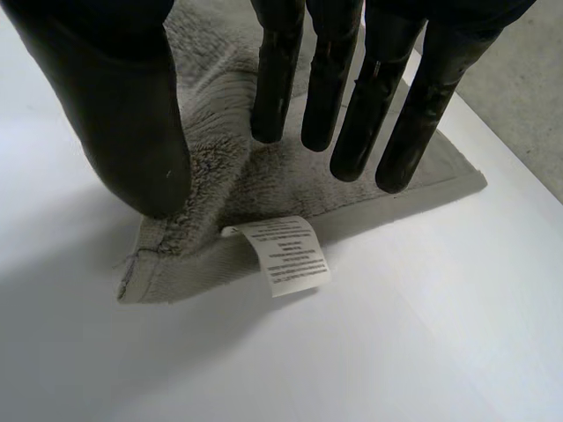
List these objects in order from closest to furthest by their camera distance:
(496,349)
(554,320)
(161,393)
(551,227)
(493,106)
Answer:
(161,393) → (496,349) → (554,320) → (551,227) → (493,106)

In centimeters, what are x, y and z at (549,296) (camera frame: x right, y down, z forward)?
(25.1, 8.0, 32.5)

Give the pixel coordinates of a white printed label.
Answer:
(285, 254)

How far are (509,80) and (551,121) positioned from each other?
0.094m

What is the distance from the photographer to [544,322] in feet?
0.955

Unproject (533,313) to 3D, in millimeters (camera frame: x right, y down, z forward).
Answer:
(210, 85, 289)

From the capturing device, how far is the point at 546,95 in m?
0.560

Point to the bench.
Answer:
(396,353)

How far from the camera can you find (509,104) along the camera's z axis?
59.4 centimetres

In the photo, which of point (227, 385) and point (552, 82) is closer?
point (227, 385)

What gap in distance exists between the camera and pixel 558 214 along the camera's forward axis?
522 mm

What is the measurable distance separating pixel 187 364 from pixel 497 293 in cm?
24.6

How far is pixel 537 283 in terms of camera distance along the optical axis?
12.80 inches

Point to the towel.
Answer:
(211, 98)

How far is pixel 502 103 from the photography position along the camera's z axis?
23.59 inches

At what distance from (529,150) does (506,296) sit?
17.39 inches

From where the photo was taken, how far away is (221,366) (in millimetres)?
148

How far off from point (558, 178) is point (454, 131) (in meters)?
0.242

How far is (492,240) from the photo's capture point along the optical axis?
0.321m

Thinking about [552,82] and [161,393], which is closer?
[161,393]
